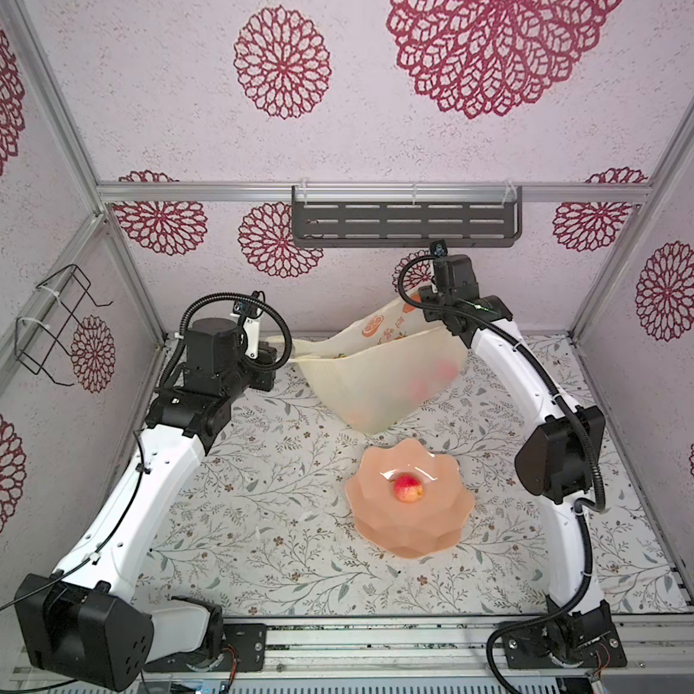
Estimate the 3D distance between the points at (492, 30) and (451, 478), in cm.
81.5
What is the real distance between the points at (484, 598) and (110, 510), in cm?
67.2
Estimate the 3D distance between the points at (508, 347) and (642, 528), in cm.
56.5
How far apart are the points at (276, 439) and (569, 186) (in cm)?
84.9
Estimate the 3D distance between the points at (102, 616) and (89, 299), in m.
0.679
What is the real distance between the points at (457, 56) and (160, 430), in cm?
78.6
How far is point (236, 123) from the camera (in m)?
0.851
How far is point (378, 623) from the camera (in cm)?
78.8
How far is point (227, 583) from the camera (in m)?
0.829
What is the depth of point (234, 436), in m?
1.032
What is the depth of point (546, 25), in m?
0.740
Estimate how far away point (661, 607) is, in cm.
80.7
